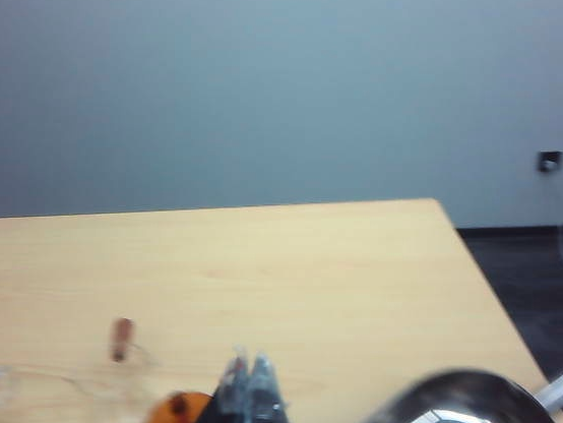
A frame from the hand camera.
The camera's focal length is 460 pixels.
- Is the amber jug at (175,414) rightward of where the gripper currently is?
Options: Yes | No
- No
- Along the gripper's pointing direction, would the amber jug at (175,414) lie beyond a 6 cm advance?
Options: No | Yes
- Yes
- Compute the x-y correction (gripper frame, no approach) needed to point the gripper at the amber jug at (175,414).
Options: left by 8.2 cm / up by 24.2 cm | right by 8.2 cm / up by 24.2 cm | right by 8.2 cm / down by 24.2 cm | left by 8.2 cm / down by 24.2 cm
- left by 8.2 cm / down by 24.2 cm
